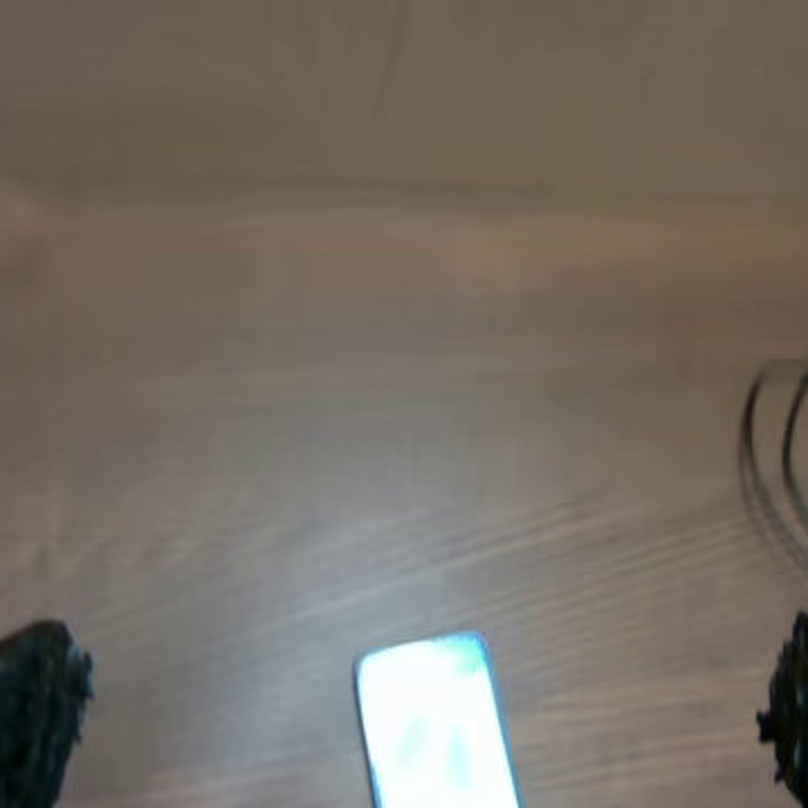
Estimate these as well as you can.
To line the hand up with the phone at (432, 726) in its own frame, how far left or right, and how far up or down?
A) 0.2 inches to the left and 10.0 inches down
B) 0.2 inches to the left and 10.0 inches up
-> A) 0.2 inches to the left and 10.0 inches down
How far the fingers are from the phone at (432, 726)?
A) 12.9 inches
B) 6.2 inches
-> A) 12.9 inches
